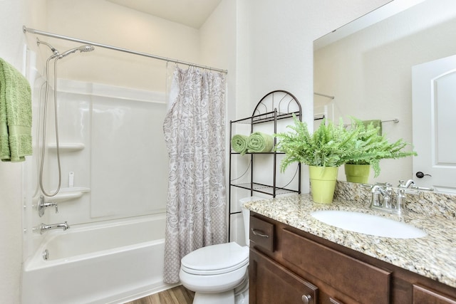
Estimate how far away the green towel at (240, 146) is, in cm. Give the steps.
Opposite edges: (241, 134), (242, 155)
True size ≈ 16.7 cm
Apparent size = √((242 - 241)² + (155 - 134)²) = 21 px
Focal length ≈ 200 px
Depth = focal length · true size / apparent size = 200 · 16.7 / 21 = 159.0 cm
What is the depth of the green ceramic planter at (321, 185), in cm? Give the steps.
Opposite edges: (323, 166), (323, 204)
True size ≈ 19.6 cm
Apparent size = 204 - 166 = 38 px
Depth = focal length · true size / apparent size = 200 · 19.6 / 38 = 103.2 cm
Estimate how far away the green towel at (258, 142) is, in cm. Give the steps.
Opposite edges: (247, 142), (273, 142)
True size ≈ 20.2 cm
Apparent size = 273 - 247 = 26 px
Depth = focal length · true size / apparent size = 200 · 20.2 / 26 = 155.4 cm
